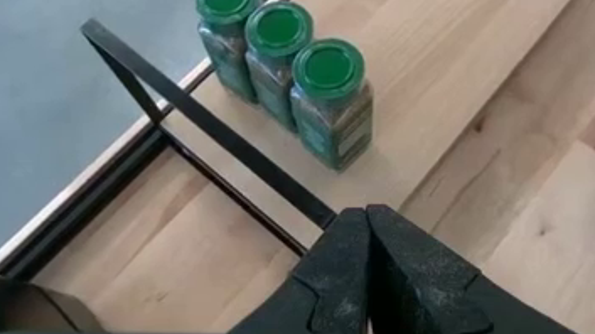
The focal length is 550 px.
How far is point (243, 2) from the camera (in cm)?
36.1
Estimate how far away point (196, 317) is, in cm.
42.1
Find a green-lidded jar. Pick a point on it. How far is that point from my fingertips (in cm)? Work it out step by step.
Where the fingertips would meet: pixel (359, 233), depth ≈ 11.0 cm
Green-lidded jar: pixel (332, 90), depth ≈ 32.5 cm
Ahead = object depth - fingertip depth = 32.5 - 11.0 = 21.5 cm
Right of the fingertips ≈ 0.4 cm
Down from the fingertips ≈ -4.7 cm
Straight-line distance = √(ahead² + right² + down²) = √(21.5² + 0.4² + (-4.7)²) = 22.0 cm
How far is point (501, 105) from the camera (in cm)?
48.0
